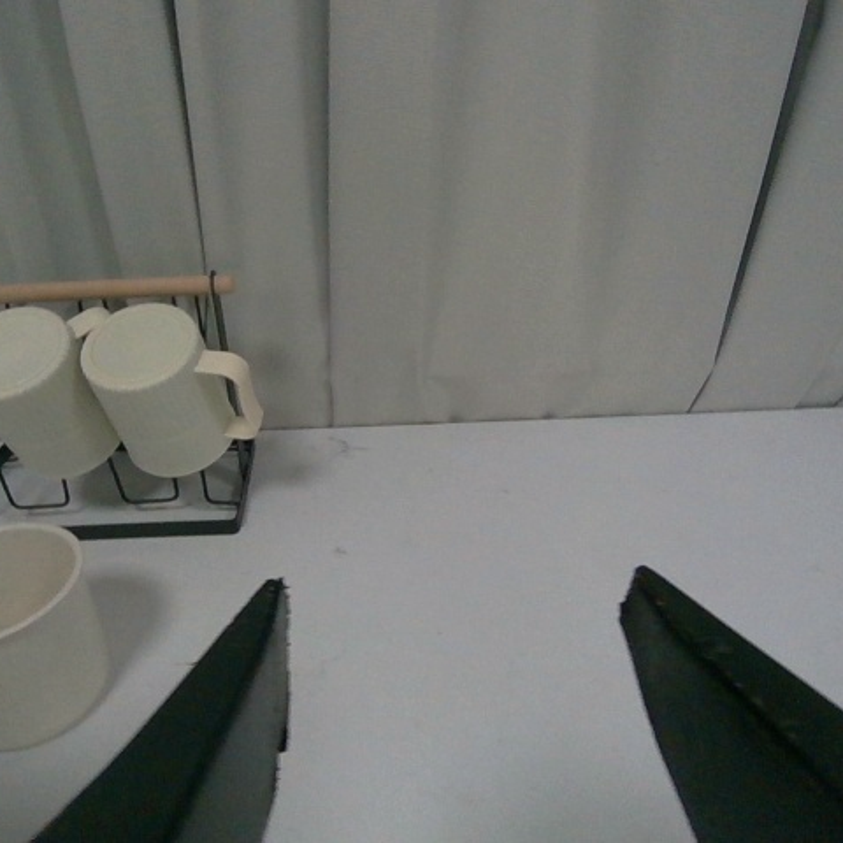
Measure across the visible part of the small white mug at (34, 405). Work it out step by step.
Real size ≈ 11.4 cm
Edges: (22, 308), (43, 474)
Size in pixels = sqrt((43 - 22)^2 + (474 - 308)^2) = 167 px
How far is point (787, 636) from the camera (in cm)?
42.6
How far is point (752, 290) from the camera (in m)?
0.564
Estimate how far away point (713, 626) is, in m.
0.083
